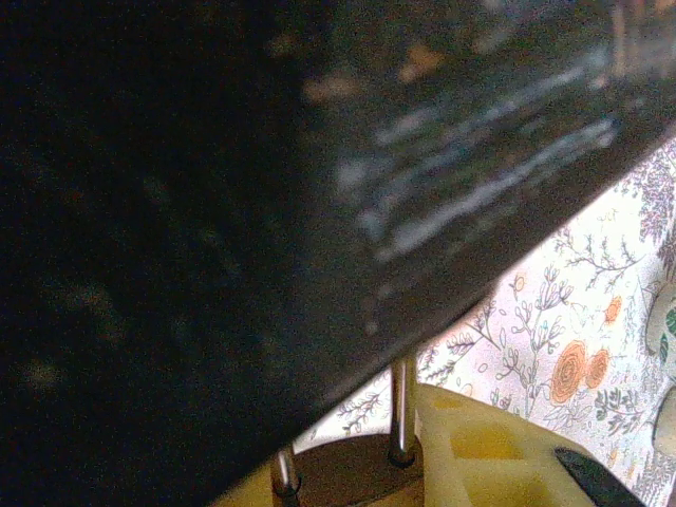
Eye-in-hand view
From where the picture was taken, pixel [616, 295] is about 257 millimetres away.
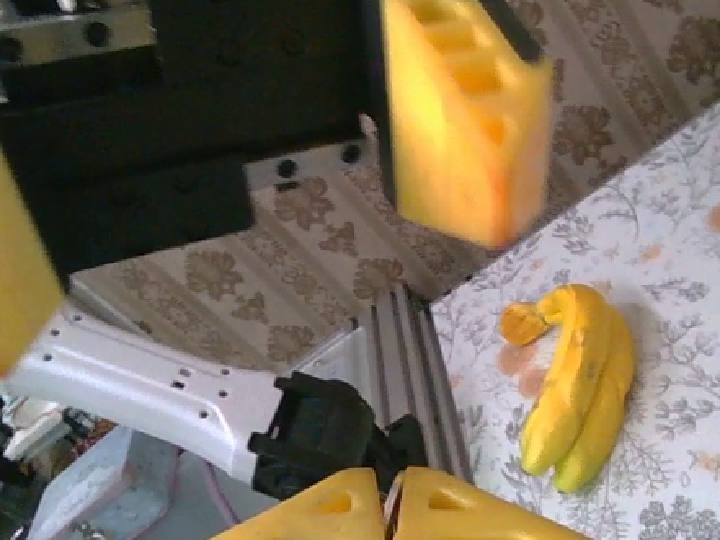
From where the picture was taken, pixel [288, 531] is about 74 millimetres away.
